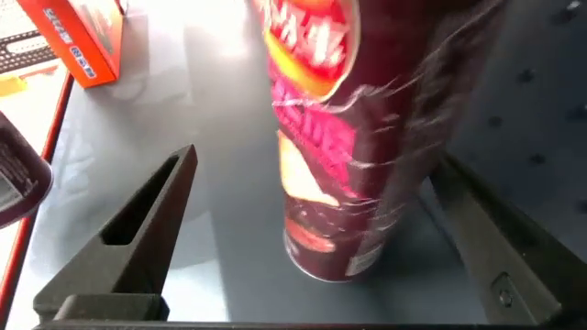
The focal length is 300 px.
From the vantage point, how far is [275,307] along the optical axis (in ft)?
0.663

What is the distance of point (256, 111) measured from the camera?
32.7 cm

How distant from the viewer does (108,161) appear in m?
0.290

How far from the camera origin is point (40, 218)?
0.833ft

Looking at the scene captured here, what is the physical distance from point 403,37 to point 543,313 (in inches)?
2.70

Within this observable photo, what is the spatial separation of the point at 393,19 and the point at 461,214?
67 millimetres

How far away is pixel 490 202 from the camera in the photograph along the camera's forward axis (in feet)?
0.294

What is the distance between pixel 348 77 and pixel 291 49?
2.0 cm

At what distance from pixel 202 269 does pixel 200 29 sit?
369 millimetres

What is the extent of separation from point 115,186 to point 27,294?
9.7 cm

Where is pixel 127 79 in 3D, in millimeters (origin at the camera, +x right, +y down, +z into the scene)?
(-205, -108, 376)

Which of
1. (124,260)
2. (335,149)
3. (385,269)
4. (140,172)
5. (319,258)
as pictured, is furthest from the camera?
(140,172)

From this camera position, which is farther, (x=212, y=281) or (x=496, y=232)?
(x=212, y=281)

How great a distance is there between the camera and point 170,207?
0.096 meters

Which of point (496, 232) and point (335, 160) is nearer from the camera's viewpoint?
point (496, 232)

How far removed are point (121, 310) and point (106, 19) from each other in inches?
17.30

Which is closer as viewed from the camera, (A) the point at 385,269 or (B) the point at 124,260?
(B) the point at 124,260

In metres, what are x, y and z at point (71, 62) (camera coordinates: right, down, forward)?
(-0.238, -0.112, 0.328)

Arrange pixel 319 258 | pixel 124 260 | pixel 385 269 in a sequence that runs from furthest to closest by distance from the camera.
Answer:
pixel 385 269 → pixel 319 258 → pixel 124 260

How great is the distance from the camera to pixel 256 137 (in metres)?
0.301

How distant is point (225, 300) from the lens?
0.677ft

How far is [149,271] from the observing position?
8.2 cm

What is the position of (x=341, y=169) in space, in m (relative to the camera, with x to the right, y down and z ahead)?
(0.018, 0.002, 0.107)
